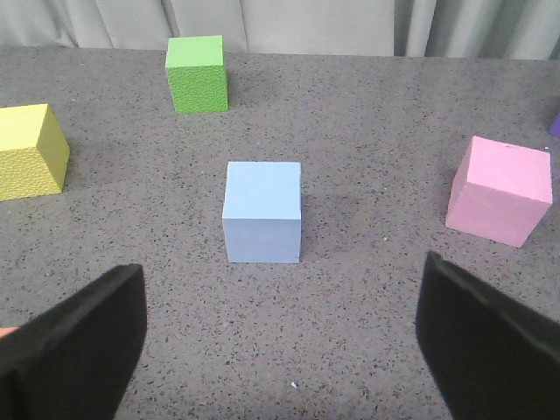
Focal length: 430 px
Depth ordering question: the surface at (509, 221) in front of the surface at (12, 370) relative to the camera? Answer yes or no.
no

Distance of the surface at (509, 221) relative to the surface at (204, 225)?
0.259 m

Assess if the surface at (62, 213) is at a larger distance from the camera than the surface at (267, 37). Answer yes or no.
no

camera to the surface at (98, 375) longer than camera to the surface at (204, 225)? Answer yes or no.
no

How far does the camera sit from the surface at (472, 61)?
0.567 m

